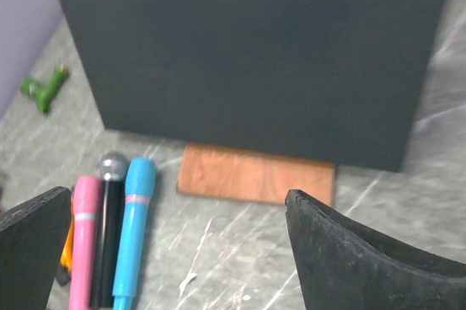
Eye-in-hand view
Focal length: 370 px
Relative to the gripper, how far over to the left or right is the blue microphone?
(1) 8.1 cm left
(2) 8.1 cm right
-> 1
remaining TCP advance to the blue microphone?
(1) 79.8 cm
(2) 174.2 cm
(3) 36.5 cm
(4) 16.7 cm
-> 4
